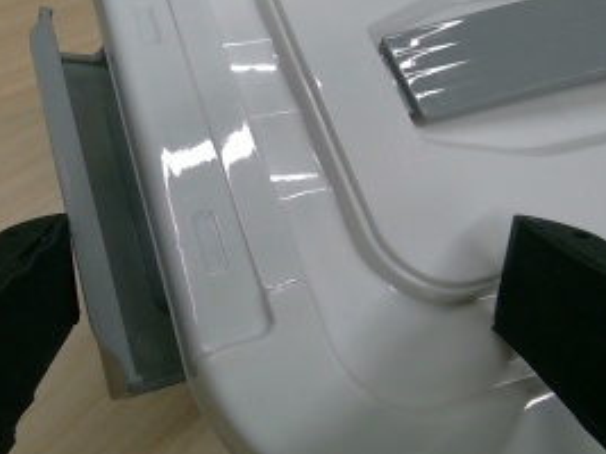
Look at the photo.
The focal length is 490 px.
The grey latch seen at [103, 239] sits 9.6 centimeters from the camera.
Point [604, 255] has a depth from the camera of 7.8 centimeters.
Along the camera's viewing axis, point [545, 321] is 8.5 centimeters out.
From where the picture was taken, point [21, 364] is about 6.9 centimeters away.
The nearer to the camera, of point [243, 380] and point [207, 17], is point [243, 380].
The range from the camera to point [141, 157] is 8.7 centimeters.
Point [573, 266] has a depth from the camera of 7.9 centimeters.
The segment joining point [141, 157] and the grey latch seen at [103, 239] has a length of 2.1 centimeters.
